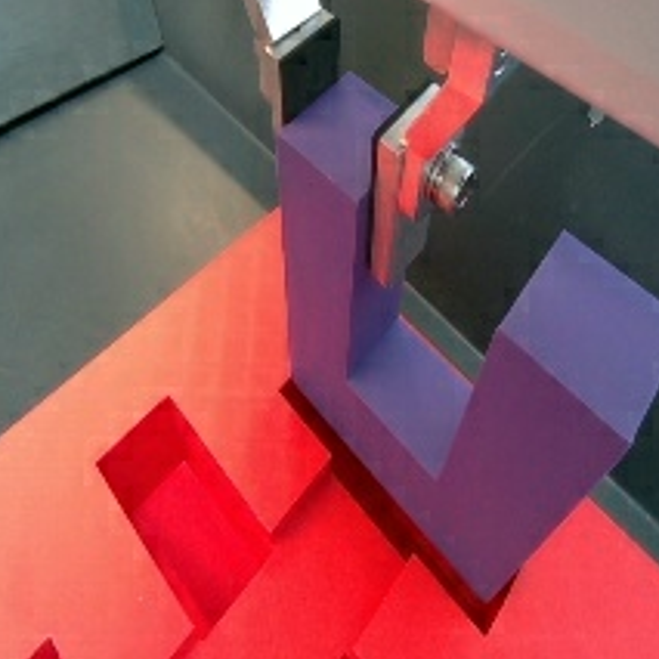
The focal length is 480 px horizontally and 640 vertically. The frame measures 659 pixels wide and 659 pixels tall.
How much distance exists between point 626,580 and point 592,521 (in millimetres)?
18

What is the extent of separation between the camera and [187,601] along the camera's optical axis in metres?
0.205

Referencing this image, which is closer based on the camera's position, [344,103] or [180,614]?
[344,103]

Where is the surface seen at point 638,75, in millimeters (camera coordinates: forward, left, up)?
(61, -40, 24)

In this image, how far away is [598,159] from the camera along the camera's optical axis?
22.7 centimetres

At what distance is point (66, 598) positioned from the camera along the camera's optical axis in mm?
161

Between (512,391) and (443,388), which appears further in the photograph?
(443,388)

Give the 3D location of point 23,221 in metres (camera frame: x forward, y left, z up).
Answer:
(0.304, 0.197, 0.052)

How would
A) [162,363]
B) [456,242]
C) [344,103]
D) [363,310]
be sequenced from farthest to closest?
[456,242] > [162,363] > [363,310] > [344,103]

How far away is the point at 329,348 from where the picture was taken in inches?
6.75

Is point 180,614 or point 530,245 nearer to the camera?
point 180,614

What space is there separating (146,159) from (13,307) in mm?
119

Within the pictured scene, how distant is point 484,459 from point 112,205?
10.94 inches

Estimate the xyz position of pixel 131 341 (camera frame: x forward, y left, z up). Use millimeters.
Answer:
(209, 86, -4)

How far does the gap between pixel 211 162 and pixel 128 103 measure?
86mm

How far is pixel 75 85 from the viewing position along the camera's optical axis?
366 mm

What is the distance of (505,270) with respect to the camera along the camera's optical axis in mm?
269

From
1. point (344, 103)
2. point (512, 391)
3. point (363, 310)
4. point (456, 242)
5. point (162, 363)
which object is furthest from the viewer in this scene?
point (456, 242)

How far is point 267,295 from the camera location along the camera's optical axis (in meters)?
0.229

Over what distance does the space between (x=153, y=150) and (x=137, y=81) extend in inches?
2.72

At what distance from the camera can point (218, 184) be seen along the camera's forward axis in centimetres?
33.7

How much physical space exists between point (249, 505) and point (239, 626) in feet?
0.102

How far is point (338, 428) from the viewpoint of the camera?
0.645ft
